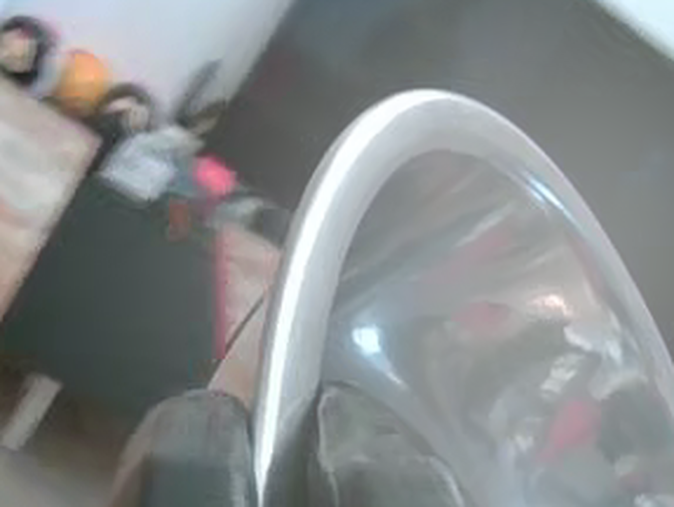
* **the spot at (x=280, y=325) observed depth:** 4 in
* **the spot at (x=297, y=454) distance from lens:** 3 in
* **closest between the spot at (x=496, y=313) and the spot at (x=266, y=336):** the spot at (x=266, y=336)
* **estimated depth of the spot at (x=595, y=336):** 8 in
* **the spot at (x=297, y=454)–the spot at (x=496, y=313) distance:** 4 in
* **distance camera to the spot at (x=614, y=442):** 8 in
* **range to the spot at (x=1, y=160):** 29 in
